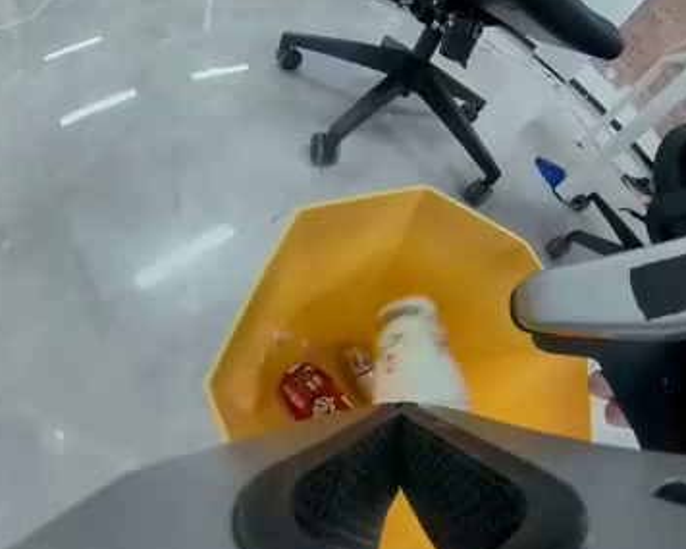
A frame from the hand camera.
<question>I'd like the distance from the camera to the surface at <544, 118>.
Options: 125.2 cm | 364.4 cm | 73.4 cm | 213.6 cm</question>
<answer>125.2 cm</answer>
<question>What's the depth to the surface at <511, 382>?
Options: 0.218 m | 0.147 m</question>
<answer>0.218 m</answer>
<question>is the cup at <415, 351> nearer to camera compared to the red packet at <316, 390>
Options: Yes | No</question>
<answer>Yes</answer>
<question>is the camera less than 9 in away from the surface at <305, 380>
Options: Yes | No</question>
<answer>No</answer>
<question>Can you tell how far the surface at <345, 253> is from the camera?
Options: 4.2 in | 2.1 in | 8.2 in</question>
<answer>8.2 in</answer>
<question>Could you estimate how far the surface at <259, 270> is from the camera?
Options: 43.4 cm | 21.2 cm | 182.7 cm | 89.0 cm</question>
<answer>43.4 cm</answer>
